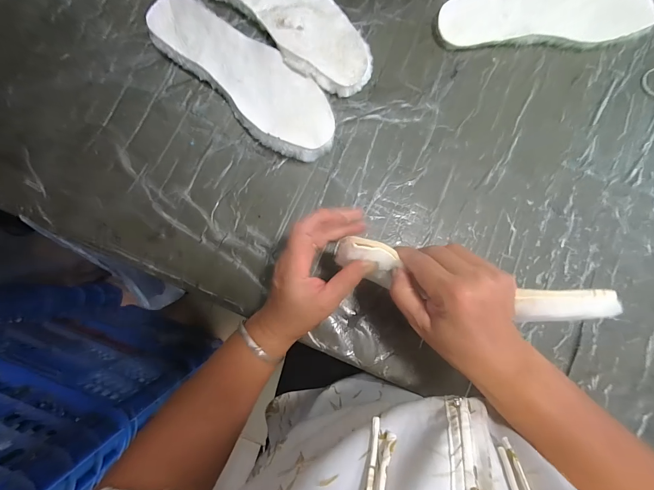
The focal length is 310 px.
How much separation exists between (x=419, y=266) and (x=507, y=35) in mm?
352

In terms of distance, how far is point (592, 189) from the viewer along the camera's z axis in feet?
1.27

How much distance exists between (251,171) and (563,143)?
1.276 feet

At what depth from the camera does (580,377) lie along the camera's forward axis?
0.35 metres

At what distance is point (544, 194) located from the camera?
1.254 feet

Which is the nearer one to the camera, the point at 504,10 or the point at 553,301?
the point at 553,301

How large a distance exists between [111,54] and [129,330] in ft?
3.22

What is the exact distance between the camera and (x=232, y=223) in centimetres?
36.6

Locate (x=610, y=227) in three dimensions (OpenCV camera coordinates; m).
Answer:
(0.339, -0.021, 0.377)

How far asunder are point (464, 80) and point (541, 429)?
387 mm

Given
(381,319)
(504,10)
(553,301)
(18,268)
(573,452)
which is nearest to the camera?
(573,452)

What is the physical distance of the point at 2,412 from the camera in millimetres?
437

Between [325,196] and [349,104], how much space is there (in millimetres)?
124

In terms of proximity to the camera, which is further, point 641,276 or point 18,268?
point 18,268

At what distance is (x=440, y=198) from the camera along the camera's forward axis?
38.2 cm

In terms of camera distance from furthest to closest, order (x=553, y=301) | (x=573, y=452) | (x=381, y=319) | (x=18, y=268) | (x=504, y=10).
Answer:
(x=18, y=268) > (x=504, y=10) > (x=381, y=319) > (x=553, y=301) > (x=573, y=452)

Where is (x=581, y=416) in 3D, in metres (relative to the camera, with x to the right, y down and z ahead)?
(0.192, 0.129, 0.239)

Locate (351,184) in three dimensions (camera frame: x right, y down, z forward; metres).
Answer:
(0.029, -0.074, 0.380)

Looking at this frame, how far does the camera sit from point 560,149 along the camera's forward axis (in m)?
0.39

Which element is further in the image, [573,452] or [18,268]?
[18,268]

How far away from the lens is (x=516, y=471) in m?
0.22

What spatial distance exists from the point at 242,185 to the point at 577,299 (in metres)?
0.36

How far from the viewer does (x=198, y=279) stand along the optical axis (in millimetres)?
354
